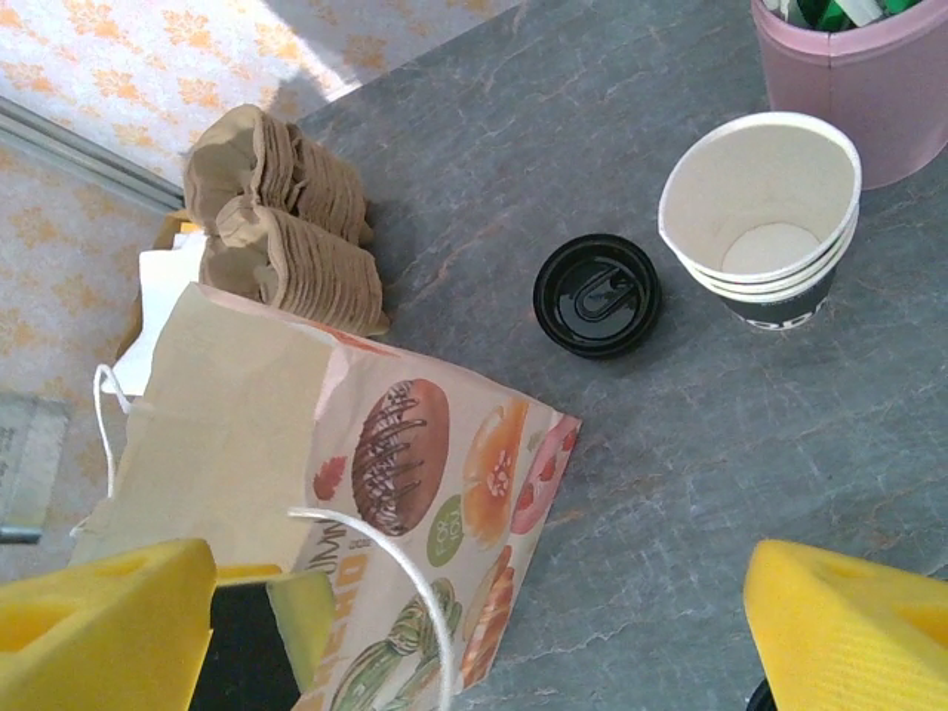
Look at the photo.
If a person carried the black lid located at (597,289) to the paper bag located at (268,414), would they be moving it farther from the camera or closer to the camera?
closer

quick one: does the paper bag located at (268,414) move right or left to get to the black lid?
right

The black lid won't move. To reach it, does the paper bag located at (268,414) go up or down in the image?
up

